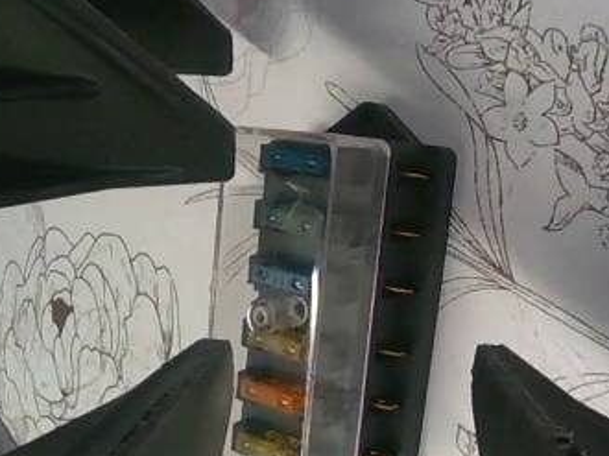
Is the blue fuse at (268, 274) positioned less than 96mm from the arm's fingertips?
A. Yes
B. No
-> A
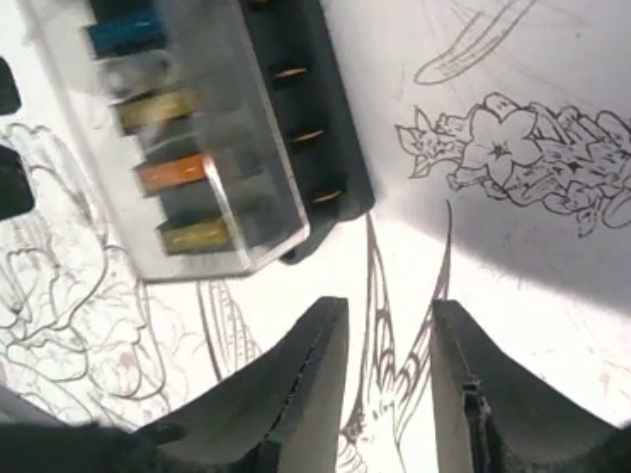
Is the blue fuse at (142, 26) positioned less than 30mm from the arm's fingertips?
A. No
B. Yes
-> A
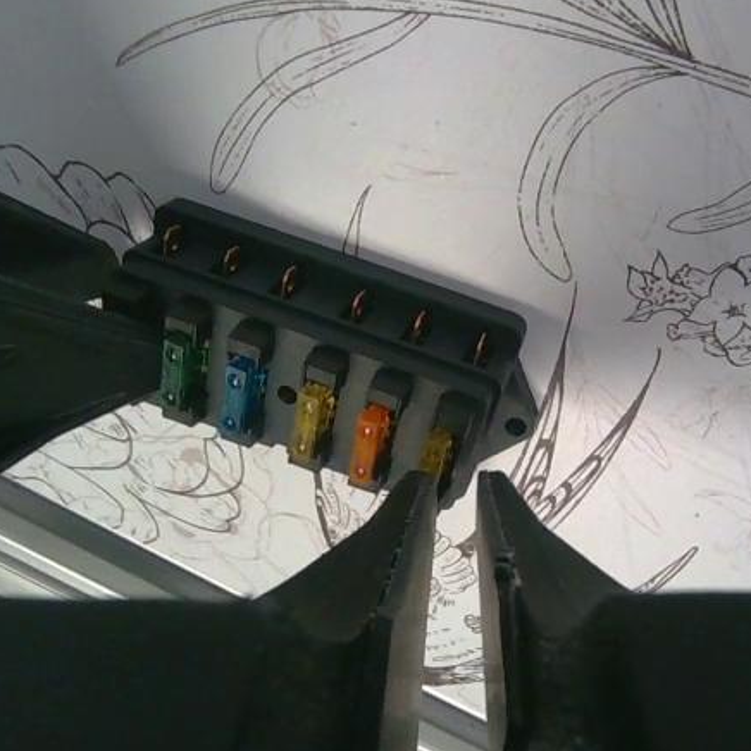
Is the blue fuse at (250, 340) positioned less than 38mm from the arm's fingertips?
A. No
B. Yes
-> A
